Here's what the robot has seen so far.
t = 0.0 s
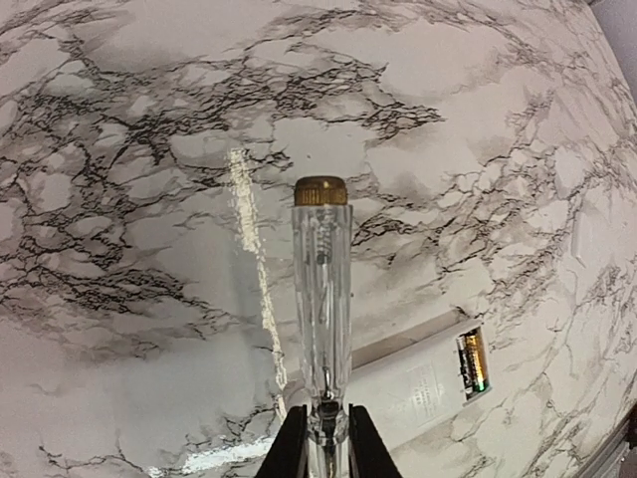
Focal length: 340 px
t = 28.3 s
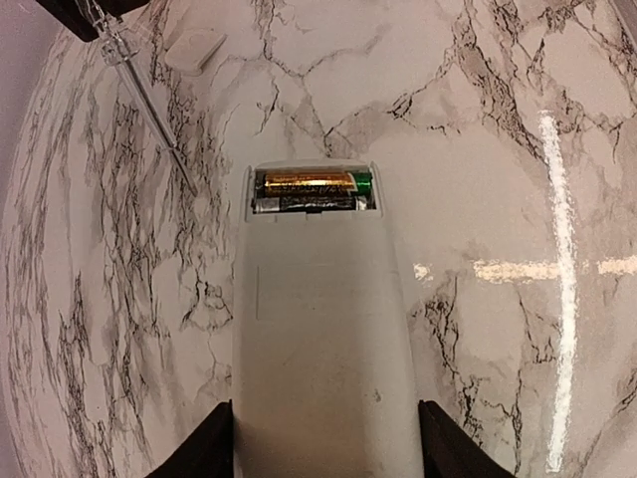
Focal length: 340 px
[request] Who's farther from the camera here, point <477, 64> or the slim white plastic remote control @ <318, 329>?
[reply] point <477, 64>
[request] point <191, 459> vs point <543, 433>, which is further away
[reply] point <543, 433>
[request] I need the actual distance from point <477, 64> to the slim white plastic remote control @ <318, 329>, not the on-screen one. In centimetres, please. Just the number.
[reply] 13.4
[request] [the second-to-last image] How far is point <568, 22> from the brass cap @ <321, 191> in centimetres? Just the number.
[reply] 57.8
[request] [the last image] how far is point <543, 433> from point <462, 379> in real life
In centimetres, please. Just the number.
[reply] 4.4
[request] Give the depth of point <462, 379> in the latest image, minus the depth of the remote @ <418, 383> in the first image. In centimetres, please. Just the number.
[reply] -5.6
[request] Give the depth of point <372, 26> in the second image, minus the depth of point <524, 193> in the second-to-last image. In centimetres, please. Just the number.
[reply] -9.2
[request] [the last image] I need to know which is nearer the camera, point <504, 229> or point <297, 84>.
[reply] point <504, 229>
